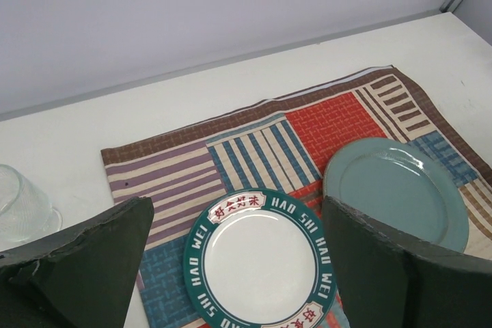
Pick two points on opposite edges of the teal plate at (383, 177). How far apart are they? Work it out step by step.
Real size ≈ 21.5 cm
Edge pixels: (334, 155), (467, 217)
Apparent size = √((467 - 334)² + (217 - 155)²) = 147 px
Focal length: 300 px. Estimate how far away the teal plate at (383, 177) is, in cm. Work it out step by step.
Depth = focal length · real size / apparent size = 300 · 21.5 / 147 = 43.9 cm
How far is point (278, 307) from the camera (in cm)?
36.9
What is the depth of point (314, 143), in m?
0.51
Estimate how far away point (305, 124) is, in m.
0.52
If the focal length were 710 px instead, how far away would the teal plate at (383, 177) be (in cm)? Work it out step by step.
Depth = focal length · real size / apparent size = 710 · 21.5 / 147 = 103.8 cm
